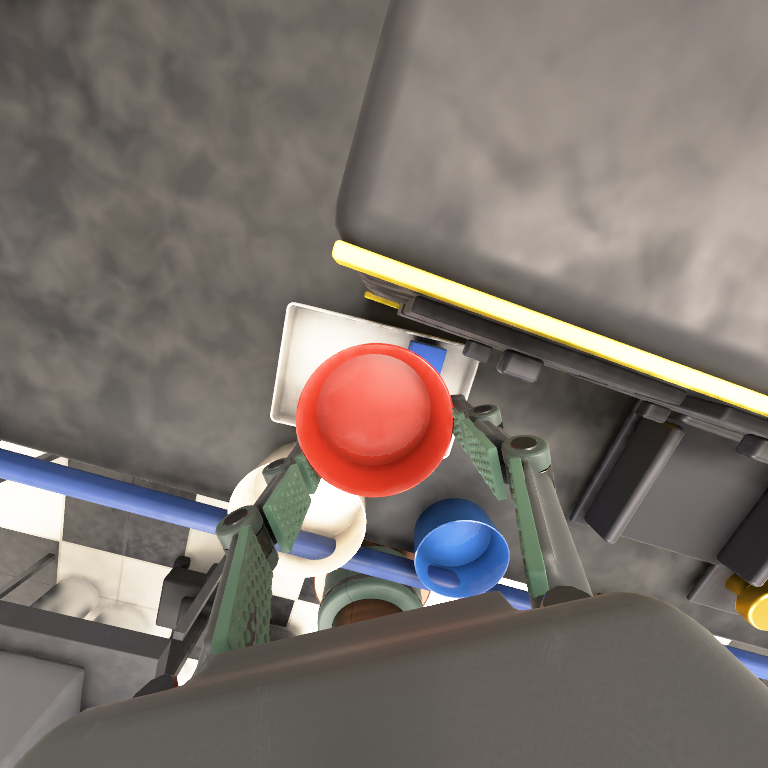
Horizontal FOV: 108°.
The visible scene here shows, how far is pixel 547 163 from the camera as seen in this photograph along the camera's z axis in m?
0.089

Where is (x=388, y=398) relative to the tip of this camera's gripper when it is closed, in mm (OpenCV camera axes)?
(3, -26, 17)

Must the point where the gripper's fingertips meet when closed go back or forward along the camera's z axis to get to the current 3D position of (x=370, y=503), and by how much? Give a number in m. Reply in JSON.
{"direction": "forward", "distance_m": 0.216}

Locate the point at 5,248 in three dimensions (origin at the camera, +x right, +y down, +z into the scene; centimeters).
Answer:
(-41.8, -15.0, 30.3)

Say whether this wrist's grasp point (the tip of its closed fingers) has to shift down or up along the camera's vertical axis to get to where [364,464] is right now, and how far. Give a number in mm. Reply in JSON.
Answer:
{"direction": "down", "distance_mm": 20}

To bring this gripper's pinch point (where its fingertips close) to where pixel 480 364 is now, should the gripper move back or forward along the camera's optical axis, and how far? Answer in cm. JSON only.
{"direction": "forward", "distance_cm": 17.1}

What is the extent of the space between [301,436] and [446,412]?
85mm

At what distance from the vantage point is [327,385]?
0.180m

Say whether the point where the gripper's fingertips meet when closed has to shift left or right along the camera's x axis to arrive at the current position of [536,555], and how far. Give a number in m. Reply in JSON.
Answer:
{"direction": "right", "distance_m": 0.034}

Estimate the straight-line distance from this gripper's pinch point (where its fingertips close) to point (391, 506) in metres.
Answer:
0.257

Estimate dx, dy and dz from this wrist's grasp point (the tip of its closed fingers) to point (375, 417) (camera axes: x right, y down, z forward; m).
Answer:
(-0.006, -0.013, 0.019)

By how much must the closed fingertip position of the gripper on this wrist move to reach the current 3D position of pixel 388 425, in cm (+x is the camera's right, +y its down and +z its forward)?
(0.3, -0.8, 2.0)

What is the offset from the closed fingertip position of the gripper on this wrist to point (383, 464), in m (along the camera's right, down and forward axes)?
(0.000, 0.020, 0.023)

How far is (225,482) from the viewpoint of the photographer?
37.4 centimetres

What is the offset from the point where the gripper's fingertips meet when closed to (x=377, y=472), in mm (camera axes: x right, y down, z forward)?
(-4, 23, 15)

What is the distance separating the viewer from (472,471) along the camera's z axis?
0.372 meters

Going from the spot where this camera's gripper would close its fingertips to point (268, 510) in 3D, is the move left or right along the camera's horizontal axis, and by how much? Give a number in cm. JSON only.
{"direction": "left", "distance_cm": 4.7}

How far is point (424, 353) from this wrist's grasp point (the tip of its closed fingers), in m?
0.159

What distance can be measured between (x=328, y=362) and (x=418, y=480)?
0.283 feet

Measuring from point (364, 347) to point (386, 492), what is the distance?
0.086 meters
